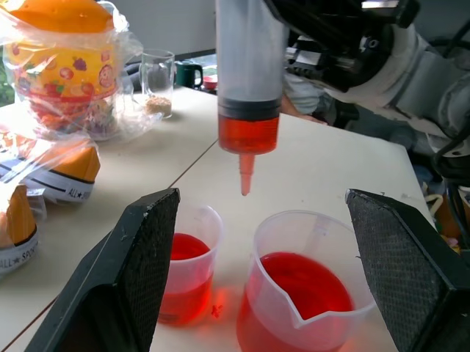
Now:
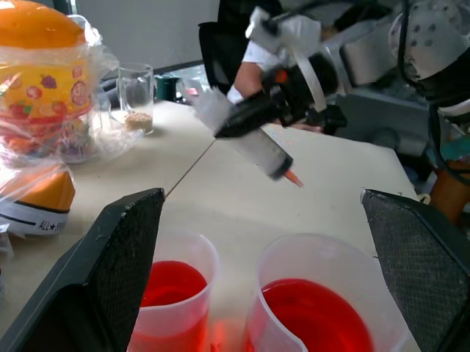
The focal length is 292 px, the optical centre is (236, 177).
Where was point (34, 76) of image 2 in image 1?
[67, 58]
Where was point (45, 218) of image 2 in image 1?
[73, 186]
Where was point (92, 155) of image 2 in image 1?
[114, 134]
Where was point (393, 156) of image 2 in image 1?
[404, 155]
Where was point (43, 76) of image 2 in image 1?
[75, 59]
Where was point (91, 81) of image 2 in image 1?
[117, 65]
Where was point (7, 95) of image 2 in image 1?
[43, 75]
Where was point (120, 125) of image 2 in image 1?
[141, 108]
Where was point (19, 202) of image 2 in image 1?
[53, 170]
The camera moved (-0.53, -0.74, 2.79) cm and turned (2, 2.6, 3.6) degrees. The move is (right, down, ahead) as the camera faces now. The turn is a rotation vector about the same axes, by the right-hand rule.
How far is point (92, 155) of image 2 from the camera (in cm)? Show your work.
Match in image 1: (114, 134)
Lens distortion: small
Without the rotation = (114, 134) rotated by (-2, -2.6, -3.6) degrees = (96, 152)
Parallax in x = 96 - 92 = 4 px, too small to triangulate
Depth ≈ 45.8 cm
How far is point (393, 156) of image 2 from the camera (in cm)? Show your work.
Match in image 1: (404, 155)
Lens distortion: small
Without the rotation = (404, 155) rotated by (-2, -2.6, -3.6) degrees = (385, 156)
Parallax in x = 385 - 393 = -8 px, too small to triangulate
Depth ≈ 63.7 cm
